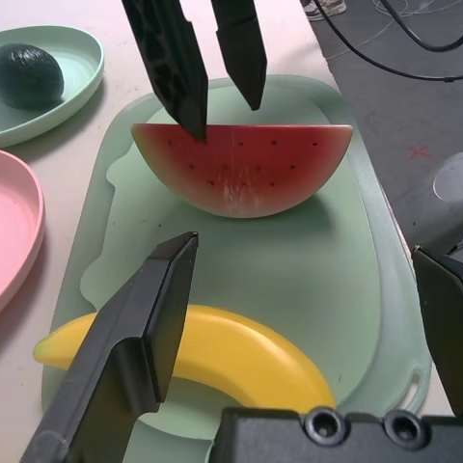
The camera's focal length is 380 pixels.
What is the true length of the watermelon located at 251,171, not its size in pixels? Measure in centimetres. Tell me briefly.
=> Around 10.7 centimeters long.
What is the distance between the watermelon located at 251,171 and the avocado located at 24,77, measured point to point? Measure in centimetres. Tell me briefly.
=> Estimated: 24.4 centimeters.
